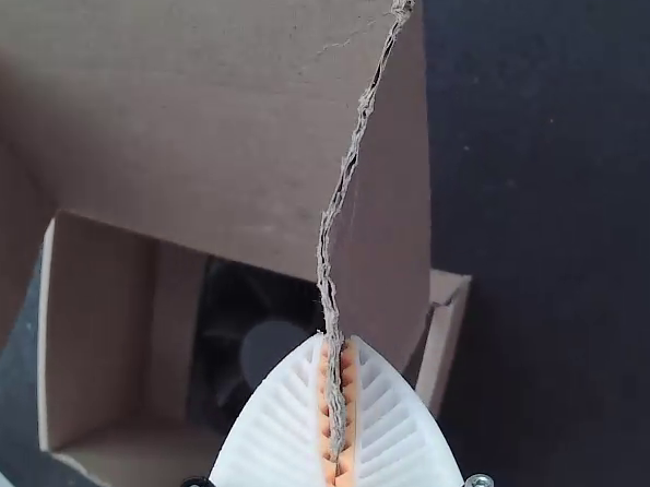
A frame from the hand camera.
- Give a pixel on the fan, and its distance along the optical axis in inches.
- (x=247, y=347), 11.0 inches
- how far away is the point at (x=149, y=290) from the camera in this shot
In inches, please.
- Maybe 12.8 inches.
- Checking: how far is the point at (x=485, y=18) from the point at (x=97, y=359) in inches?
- Roughly 10.3 inches.
